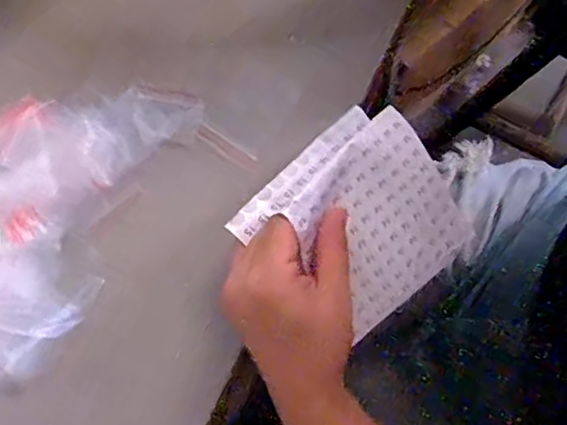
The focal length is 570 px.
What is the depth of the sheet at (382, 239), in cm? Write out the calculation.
Edge pixels: (242, 244), (390, 105)
Real size ~ 13.4 cm
Size in pixels = sqrt((390 - 242)**2 + (244 - 105)**2) = 203 px
Depth = focal length * real size / size in pixels = 570 * 13.4 / 203 = 37.6 cm
